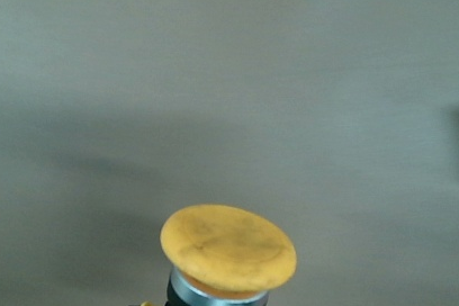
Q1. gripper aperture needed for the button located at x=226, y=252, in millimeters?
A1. ~41 mm

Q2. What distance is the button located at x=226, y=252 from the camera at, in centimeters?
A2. ~12.5 cm

